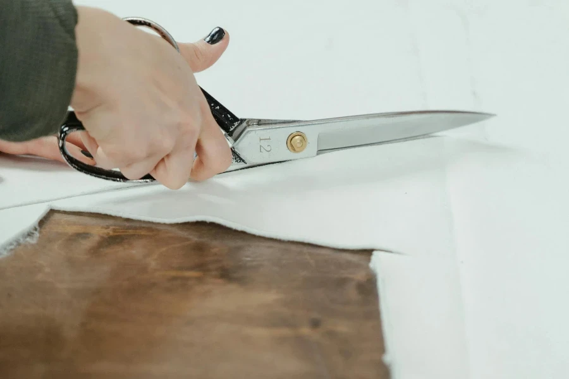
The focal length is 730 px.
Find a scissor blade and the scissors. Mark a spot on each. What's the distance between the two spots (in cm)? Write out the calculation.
Scissor blade: pixel (391, 127), depth ≈ 50.8 cm
Scissors: pixel (289, 134), depth ≈ 49.8 cm
Offset across the image ≈ 7.1 cm
Depth offset = 50.8 − 49.8 = 1.0 cm
Straight-line distance = √(offset across the image² + depth offset²) = √(7.1² + 1.0²) = 7.2 cm
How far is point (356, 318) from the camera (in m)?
0.422
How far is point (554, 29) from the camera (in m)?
0.606
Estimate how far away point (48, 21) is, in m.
0.367
